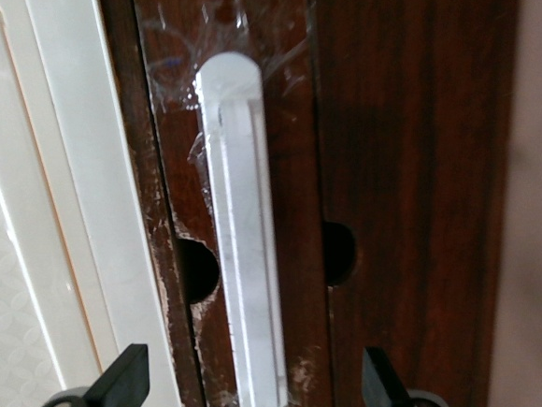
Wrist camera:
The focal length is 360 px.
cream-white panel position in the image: [62, 221]
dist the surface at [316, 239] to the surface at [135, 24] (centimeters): 13.5
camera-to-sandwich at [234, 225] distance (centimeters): not found
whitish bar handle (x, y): [244, 239]
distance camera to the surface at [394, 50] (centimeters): 18.3
